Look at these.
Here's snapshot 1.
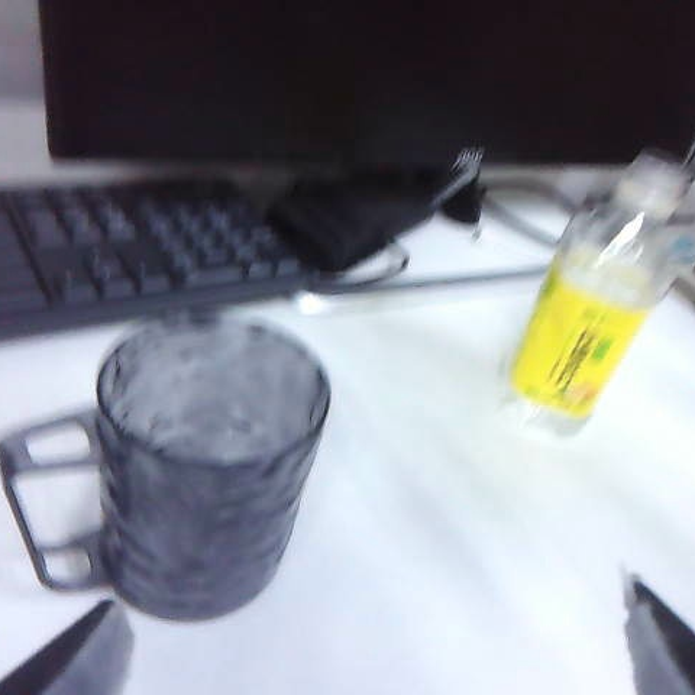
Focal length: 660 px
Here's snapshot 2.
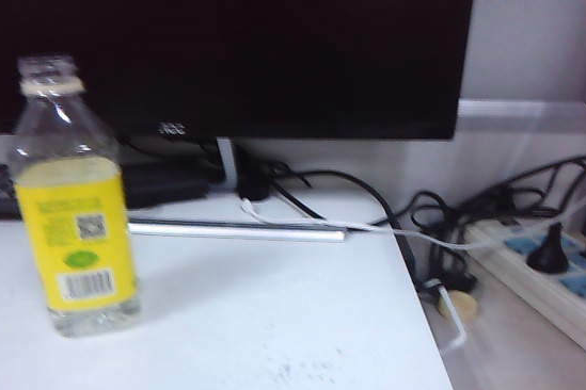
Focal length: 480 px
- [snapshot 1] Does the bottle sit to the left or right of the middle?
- right
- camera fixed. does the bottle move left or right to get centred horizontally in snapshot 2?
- right
